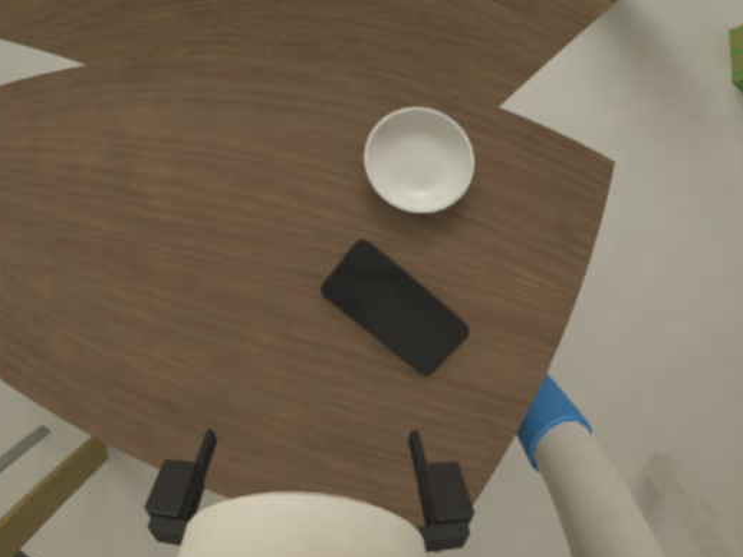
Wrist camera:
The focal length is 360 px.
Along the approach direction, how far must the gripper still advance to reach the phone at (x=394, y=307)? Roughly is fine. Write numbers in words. twenty-one centimetres
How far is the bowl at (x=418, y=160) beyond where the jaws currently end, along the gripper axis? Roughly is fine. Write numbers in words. twenty-four centimetres
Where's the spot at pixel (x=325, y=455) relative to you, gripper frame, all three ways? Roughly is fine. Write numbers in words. right zero centimetres; down twenty-three centimetres; forward twenty centimetres
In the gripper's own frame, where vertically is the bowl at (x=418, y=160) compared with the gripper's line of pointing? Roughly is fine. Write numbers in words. up eleven centimetres
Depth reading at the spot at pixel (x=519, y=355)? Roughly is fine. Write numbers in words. thirty-six centimetres
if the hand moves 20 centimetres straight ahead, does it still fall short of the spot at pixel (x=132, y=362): yep
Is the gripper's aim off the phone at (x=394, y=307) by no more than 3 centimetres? nope
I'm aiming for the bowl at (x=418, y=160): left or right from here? right
